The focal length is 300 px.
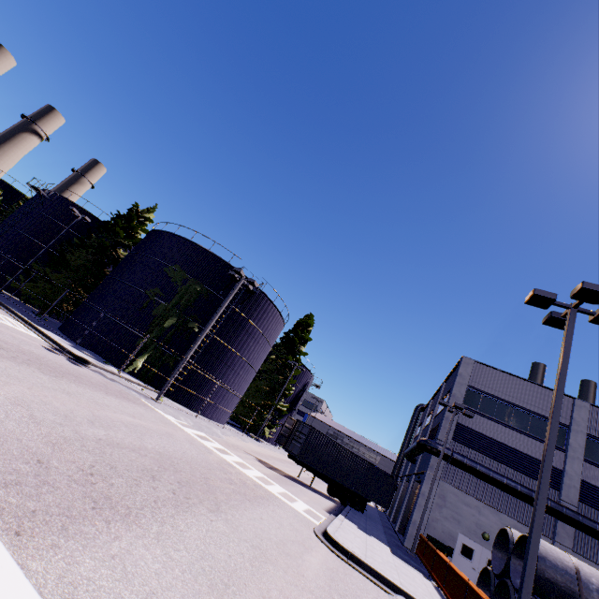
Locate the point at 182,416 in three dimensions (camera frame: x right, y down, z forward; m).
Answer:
(-7.38, 7.44, 18.97)

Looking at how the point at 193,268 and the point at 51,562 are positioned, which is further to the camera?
the point at 193,268

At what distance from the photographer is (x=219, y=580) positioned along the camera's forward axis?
4840 mm

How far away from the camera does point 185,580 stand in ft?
14.3

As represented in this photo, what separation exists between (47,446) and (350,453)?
22.4 metres

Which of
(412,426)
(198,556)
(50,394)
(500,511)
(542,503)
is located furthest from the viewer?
(412,426)

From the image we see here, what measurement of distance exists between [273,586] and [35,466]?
475 centimetres

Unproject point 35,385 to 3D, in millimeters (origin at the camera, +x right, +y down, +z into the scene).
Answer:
(-7787, 2522, 8820)

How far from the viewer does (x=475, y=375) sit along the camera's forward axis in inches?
1000

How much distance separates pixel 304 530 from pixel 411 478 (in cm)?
2324

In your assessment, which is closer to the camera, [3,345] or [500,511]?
[3,345]

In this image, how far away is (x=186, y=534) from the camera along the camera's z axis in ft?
18.5

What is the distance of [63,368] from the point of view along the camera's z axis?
517 inches

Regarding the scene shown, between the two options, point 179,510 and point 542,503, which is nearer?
point 179,510

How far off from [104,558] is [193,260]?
2502 centimetres

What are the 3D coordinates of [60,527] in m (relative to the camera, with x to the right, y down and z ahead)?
(-3.15, 3.00, 3.94)

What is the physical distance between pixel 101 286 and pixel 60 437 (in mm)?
24954

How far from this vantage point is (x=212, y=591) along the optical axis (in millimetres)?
4477

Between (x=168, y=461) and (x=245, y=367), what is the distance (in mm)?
20370

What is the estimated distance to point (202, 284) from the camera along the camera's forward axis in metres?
26.3

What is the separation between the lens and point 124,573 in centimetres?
383

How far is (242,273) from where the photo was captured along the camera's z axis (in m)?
21.5

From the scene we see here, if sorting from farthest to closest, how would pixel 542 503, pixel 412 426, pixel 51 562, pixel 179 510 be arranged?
pixel 412 426, pixel 542 503, pixel 179 510, pixel 51 562
